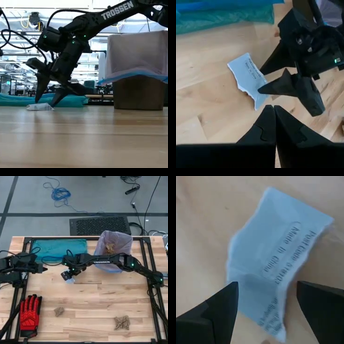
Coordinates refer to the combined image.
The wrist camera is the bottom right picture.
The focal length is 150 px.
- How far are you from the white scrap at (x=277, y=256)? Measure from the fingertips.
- 23 millimeters.
